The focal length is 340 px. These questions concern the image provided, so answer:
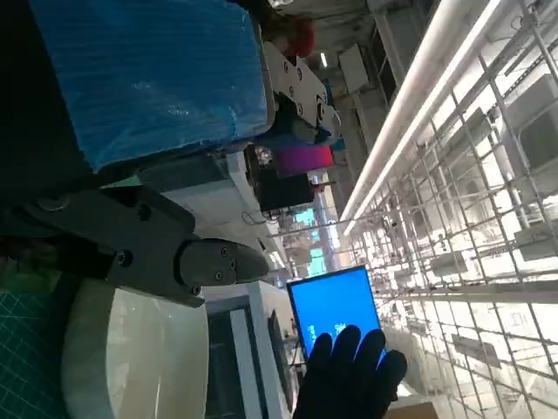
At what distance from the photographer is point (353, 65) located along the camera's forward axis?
490.3 centimetres

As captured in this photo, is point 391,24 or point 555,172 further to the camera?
point 391,24

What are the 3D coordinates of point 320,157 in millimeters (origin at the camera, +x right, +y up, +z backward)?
(255, 323, -2048)

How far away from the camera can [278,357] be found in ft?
4.616

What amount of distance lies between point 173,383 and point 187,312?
8.7 cm

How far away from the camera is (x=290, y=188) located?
84.99 inches

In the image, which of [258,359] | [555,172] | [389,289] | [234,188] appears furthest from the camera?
[389,289]

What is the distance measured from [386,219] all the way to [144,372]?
563.8 centimetres

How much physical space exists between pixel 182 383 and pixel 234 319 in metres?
1.000

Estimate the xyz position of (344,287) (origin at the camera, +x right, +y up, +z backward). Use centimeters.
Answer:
(28.9, -32.7, -147.6)

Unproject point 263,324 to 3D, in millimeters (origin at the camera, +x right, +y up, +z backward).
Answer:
(-56, -449, -1364)

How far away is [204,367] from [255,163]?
1743 mm

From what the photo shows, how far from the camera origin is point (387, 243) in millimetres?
5615

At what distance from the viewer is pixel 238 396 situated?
137.5 centimetres

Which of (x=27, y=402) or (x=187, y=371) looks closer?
(x=27, y=402)

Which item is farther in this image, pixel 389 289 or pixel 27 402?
pixel 389 289

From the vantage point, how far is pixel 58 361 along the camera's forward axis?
253 mm

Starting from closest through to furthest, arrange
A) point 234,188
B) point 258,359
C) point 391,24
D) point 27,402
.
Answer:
point 27,402 < point 258,359 < point 234,188 < point 391,24

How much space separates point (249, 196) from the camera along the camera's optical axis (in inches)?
78.20

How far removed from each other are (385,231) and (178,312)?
5.526 m

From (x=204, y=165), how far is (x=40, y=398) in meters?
1.709

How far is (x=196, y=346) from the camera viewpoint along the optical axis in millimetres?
454

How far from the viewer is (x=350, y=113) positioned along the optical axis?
18.765 ft
